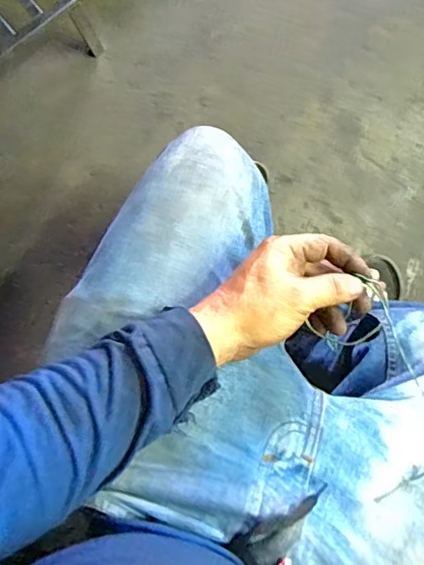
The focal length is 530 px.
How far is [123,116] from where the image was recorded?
1.057 m

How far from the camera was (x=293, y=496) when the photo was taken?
41.2 centimetres

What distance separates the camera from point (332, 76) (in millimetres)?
1038

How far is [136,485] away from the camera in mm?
409

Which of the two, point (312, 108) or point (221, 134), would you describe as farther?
point (312, 108)

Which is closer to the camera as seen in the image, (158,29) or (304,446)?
(304,446)

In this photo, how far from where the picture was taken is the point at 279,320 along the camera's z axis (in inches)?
15.88

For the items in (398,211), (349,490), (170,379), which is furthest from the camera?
(398,211)

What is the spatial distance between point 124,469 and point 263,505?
0.101 metres

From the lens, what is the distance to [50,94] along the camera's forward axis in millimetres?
1054

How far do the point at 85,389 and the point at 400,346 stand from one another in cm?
36.4

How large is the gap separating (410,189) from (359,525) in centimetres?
74.5

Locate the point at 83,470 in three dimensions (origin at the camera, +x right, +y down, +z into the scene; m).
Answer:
(-0.084, 0.120, 0.380)

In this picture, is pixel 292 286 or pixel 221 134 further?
pixel 221 134

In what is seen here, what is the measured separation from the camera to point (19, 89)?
104.1cm

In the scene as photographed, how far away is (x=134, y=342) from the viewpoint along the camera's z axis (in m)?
0.391

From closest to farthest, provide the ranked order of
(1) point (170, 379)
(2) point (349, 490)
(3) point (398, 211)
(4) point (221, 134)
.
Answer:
(1) point (170, 379)
(2) point (349, 490)
(4) point (221, 134)
(3) point (398, 211)

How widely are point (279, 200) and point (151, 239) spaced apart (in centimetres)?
62.7

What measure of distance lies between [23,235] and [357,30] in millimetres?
823

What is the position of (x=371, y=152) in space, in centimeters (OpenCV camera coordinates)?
(32.3, -26.4, 102.7)

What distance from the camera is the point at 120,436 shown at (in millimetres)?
390

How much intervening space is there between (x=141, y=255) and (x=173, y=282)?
1.49 inches

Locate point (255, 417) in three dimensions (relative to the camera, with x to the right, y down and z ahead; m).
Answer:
(0.036, 0.104, 0.452)
